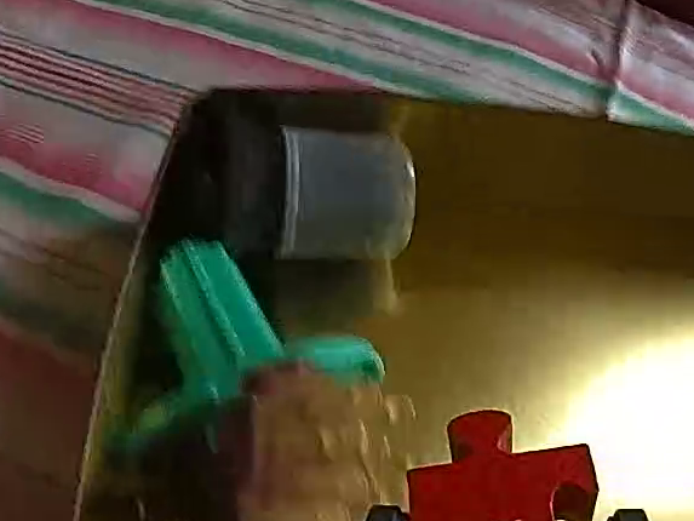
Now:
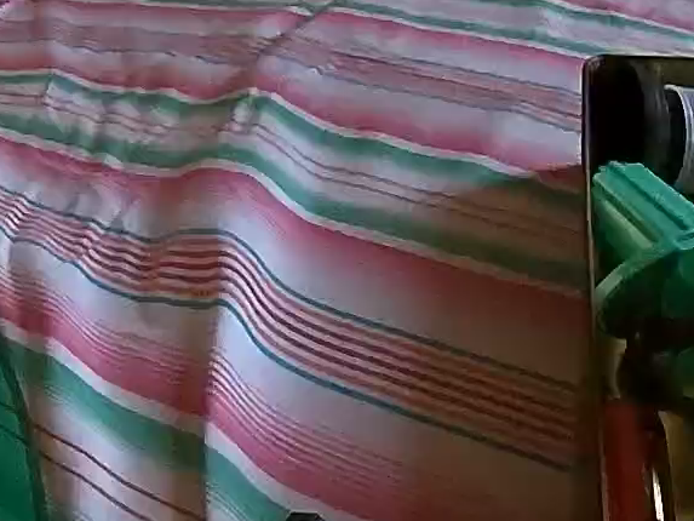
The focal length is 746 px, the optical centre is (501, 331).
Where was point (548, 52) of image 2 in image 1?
[212, 41]
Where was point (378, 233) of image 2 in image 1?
out of view
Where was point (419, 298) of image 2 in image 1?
out of view
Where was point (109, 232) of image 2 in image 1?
out of view
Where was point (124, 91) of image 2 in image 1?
out of view
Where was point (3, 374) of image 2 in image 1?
out of view
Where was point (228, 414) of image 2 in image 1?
out of view
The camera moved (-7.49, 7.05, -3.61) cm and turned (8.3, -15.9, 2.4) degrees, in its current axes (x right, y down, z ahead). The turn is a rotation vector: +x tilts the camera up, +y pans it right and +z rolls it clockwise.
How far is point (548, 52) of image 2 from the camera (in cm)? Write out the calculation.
Same point in image 1: (212, 41)
Lens distortion: too large to triangulate
Estimated depth ~ 40.2 cm
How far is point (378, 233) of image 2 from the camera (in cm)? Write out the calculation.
Same point in image 1: out of view, so can't triangulate
Estimated depth ~ 29.8 cm
